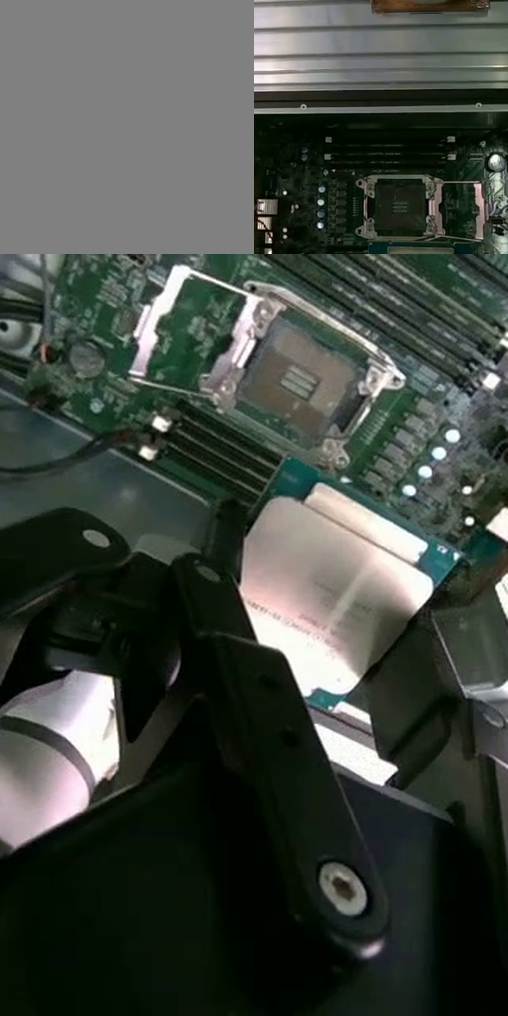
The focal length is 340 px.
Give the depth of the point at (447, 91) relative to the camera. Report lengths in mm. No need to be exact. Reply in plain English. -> The distance from the camera to the point at (447, 91) comes out to 268 millimetres.
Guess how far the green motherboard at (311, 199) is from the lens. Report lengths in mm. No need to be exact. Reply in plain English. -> Seen from the camera, the green motherboard at (311, 199) lies at a depth of 401 millimetres.
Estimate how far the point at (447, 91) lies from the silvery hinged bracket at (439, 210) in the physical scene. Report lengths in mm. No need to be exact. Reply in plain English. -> distance from the silvery hinged bracket at (439, 210) to the point at (447, 91) is roughly 173 millimetres
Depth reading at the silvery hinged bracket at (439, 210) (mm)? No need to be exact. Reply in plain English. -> The image puts the silvery hinged bracket at (439, 210) at a depth of 389 millimetres.
